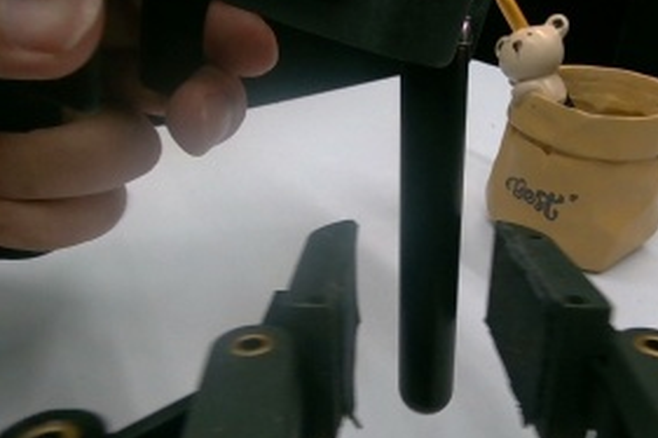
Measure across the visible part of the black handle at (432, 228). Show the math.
Actual size ≈ 1.1 cm
Opposite edges: (401, 227), (459, 230)
Size in the image = √((459 - 401)² + (230 - 227)²) = 58 px
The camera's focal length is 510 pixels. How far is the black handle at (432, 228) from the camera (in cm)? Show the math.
Distance from the camera = focal length · actual size / size in the image = 510 · 1.1 / 58 = 9.7 cm
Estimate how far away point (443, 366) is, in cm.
10.7
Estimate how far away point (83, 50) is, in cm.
9.5
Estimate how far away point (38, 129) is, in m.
0.13
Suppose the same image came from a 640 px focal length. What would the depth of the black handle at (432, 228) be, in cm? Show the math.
Distance from the camera = focal length · actual size / size in the image = 640 · 1.1 / 58 = 12.1 cm
